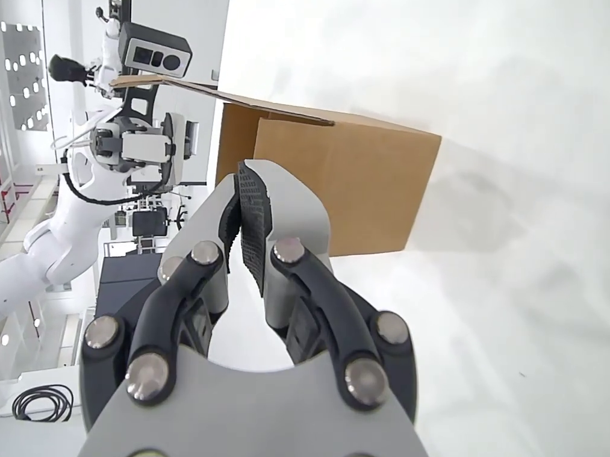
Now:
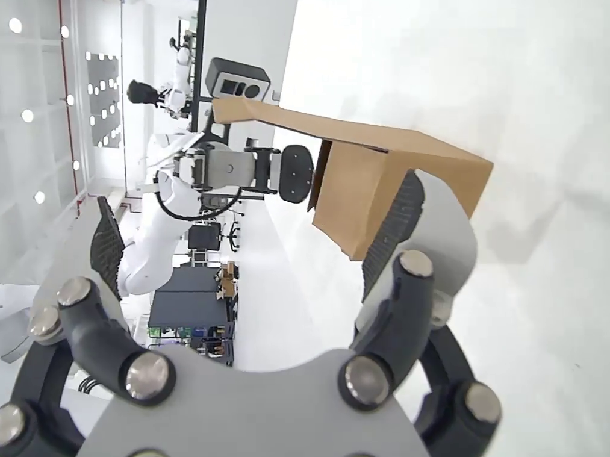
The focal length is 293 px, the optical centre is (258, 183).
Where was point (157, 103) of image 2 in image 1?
[85, 81]
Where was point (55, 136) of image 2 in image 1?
out of view
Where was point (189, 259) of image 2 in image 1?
[136, 246]
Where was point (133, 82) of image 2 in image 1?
[55, 57]
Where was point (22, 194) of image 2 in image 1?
out of view
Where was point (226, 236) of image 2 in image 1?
[173, 220]
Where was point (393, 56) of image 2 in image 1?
[328, 34]
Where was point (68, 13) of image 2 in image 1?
out of view
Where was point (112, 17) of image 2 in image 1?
out of view
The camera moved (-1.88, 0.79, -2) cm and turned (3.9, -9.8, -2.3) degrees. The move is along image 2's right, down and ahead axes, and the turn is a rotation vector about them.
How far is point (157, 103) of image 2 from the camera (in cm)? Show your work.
Match in image 1: (85, 81)
Lens distortion: small
Without the rotation = (85, 81) rotated by (-3.9, 9.8, 2.3) degrees = (153, 105)
Shift in x = 153 − 157 = -4 px, too small to triangulate
Depth by eye ≈ 223.7 cm
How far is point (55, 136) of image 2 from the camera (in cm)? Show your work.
Match in image 1: out of view, so can't triangulate
Depth by eye ≈ 540.9 cm
